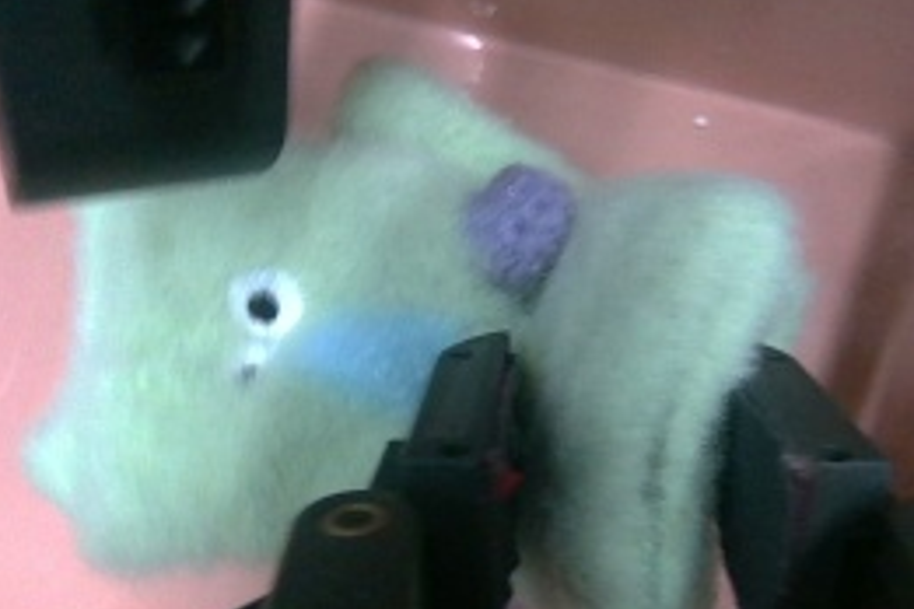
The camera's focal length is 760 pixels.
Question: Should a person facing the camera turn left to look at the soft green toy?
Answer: no

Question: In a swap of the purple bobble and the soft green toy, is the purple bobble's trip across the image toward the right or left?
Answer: left

